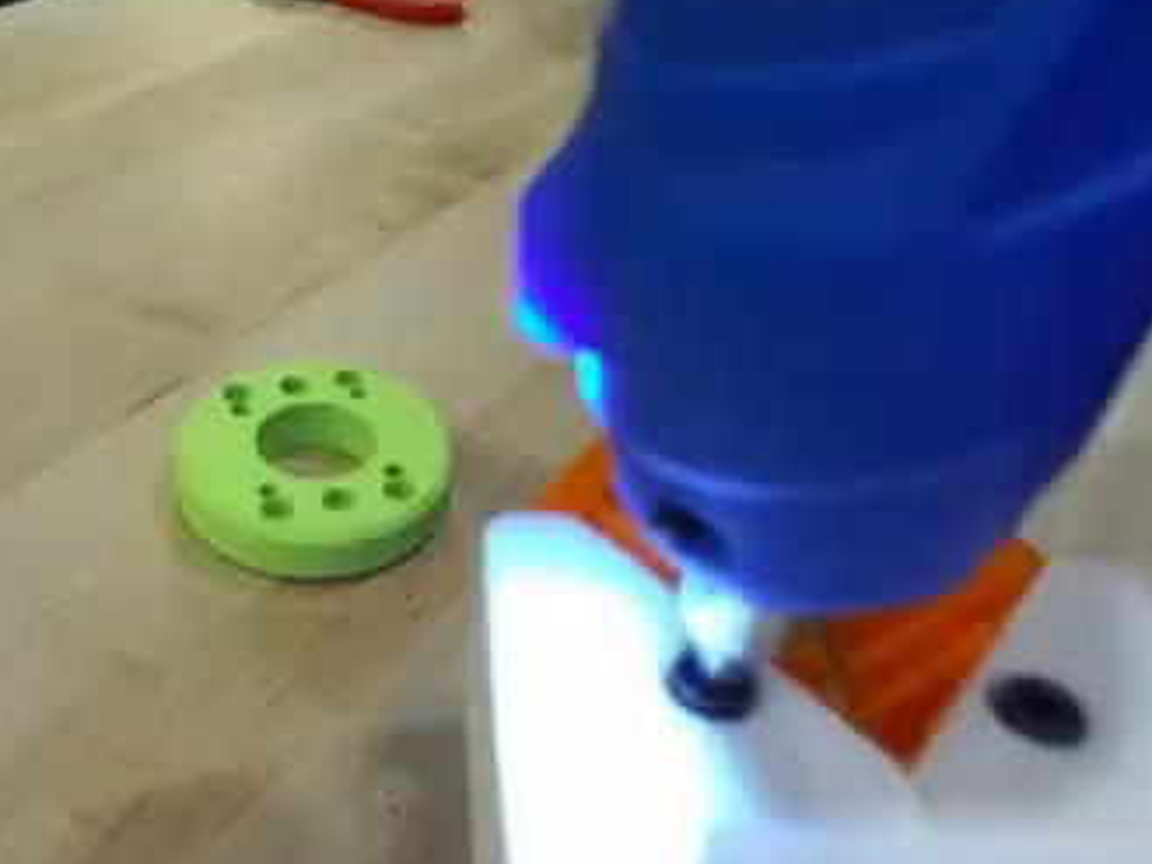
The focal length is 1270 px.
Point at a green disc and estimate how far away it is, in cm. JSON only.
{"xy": [313, 442], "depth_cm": 42.5}
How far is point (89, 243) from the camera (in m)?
0.53
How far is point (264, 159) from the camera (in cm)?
60.2
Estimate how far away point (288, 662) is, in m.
0.36
